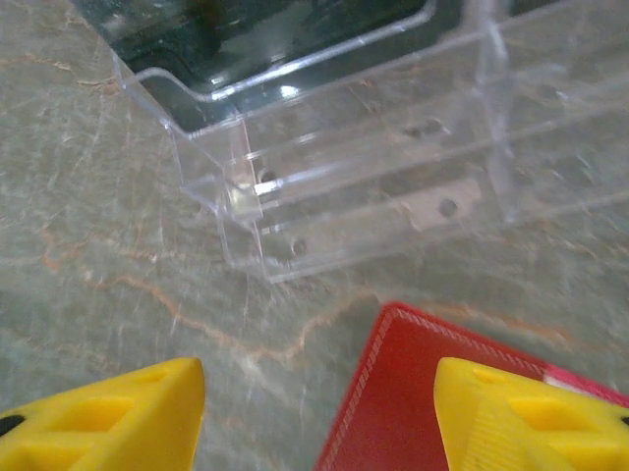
Distance between the wallet located at [423, 401] and the spot at pixel [22, 205] please
In cm, please. Number only.

22.8

Distance between the spot at pixel [171, 356] and the spot at pixel [477, 203] please
In cm, please. Number only.

14.7

Distance between the spot at pixel [611, 110] and the spot at pixel [94, 236] please
In cm, please. Number only.

23.2

Distance between the spot at pixel [478, 160] and the spot at pixel [45, 44] please
In cm, please. Number only.

24.6

What's the distance from my viewpoint to the wallet located at [423, 401] in cm? Number only.

12.5

I need to know if the spot at pixel [94, 236] is closer than 50 centimeters to the camera. Write 1 for yes and 0 for no.

1

